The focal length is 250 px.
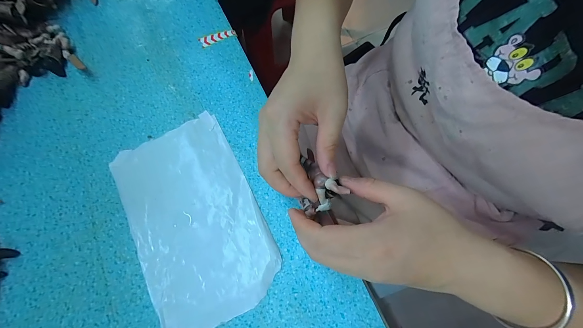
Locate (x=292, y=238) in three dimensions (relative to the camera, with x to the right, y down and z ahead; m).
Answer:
(0.001, 0.073, 0.243)

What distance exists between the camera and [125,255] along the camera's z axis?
0.233 m

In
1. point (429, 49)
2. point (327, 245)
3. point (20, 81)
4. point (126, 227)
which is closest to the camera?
point (327, 245)

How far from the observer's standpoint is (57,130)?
27.1 centimetres

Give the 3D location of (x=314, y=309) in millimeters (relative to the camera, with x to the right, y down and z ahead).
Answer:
(21, 129, 221)

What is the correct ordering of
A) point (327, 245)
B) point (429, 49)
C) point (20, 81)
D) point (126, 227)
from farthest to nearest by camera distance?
point (20, 81) > point (126, 227) > point (429, 49) > point (327, 245)

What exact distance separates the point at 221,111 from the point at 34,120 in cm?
20.2

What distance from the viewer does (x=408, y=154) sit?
1.043ft

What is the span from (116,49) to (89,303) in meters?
0.280

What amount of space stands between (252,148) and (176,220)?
105mm

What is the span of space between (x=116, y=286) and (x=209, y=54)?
26.5 centimetres

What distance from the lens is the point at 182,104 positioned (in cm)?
28.7

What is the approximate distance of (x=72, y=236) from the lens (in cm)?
23.7

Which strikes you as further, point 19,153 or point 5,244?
point 19,153

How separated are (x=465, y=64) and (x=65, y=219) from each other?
38.2 cm

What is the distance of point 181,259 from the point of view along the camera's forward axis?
23.3cm

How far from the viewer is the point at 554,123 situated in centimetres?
16.1

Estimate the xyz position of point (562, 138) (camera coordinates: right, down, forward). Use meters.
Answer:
(0.175, -0.017, 0.161)

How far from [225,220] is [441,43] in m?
0.248

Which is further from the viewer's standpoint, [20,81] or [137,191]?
[20,81]

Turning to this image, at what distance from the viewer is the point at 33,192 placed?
25.0 centimetres

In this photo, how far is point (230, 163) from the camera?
0.266 metres

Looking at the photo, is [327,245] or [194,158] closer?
[327,245]
